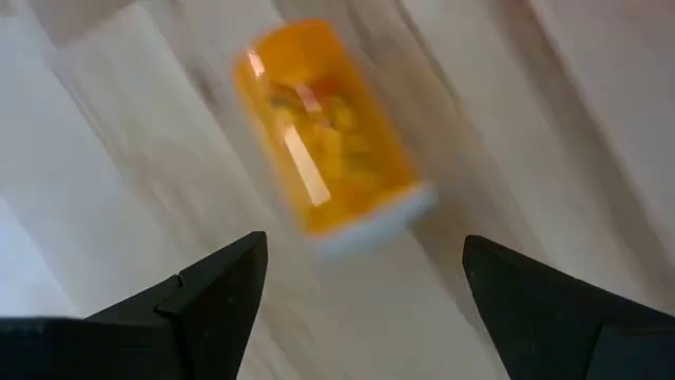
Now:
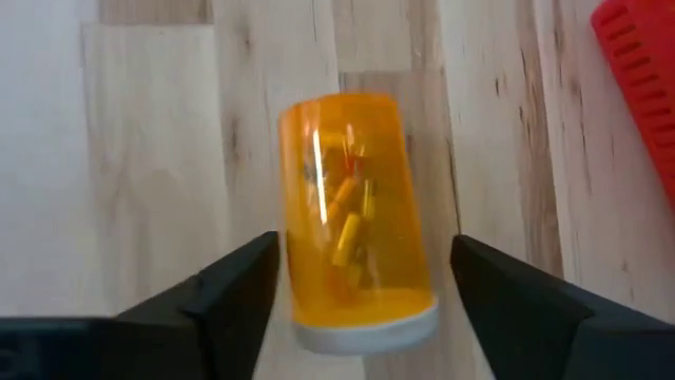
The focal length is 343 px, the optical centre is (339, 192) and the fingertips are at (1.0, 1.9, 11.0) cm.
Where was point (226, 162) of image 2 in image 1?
[208, 107]
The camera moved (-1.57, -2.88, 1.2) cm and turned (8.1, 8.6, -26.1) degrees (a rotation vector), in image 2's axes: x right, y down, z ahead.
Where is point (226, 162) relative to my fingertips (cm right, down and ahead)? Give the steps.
In image 1: (208, 107)
Lens distortion: small
With the camera's turn undone = (208, 107) rotated by (-8.1, -8.6, 26.1) degrees = (196, 91)
Shift in y = 91 - 162 = -71 px
Pixels from centre = 91 - 192 = -101 px
Depth = (focal length * move down - pixels from centre * move ahead) / shift = (343 * (-2.88) - (-101) * 1.2) / (-71) = (-987.84 - (-121.2)) / (-71) = -866.64 / (-71) = 12.2 cm
Right of the camera = (x - centre x) * depth / focal length = (226 - 339) * 12.2 / 343 = -4.0 cm
Down from the camera = (y - centre y) * depth / focal length = (162 - 192) * 12.2 / 343 = -1.1 cm
From the fingertips = (right, down, depth) - fingertips = (-4.0, -1.1, 12.2) - (1.0, 1.9, 11.0) = (-5.0, -3.0, 1.2) cm
Would closing now pinch that exact spot? no
